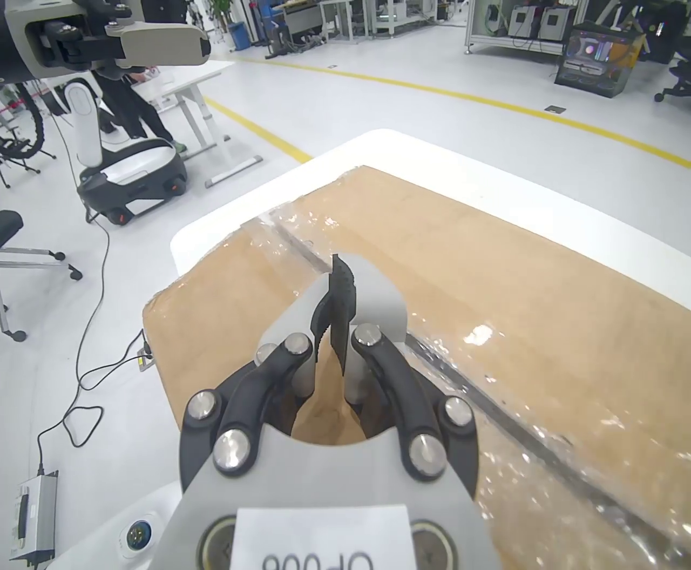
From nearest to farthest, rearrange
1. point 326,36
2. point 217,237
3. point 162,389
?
point 217,237 → point 162,389 → point 326,36

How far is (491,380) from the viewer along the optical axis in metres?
0.12

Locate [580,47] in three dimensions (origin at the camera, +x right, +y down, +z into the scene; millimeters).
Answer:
(1914, -1796, 1711)

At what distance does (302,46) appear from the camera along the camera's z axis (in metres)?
4.05

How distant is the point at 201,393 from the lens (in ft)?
0.24

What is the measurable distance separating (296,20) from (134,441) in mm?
5587

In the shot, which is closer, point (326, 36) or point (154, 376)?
point (154, 376)

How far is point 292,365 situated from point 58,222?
290.9 centimetres

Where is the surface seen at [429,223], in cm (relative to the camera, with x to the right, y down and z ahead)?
(7.0, -4.1, 18.9)

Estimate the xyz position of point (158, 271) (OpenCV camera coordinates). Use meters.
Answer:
(-0.957, -0.042, 1.406)

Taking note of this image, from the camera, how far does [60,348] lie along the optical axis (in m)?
1.20

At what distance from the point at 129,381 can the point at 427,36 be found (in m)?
5.03

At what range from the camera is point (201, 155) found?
226.0cm

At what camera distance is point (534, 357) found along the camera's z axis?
0.12 m

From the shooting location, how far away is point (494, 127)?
1.69 meters

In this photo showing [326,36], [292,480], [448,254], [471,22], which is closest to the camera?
[292,480]

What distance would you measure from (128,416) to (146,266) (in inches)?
32.41

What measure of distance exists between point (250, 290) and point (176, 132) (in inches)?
133.63

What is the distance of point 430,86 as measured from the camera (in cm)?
229.9

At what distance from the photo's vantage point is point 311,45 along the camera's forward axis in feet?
13.45

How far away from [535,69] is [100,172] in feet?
11.84

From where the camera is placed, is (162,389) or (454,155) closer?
(454,155)

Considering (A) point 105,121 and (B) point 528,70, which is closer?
(B) point 528,70
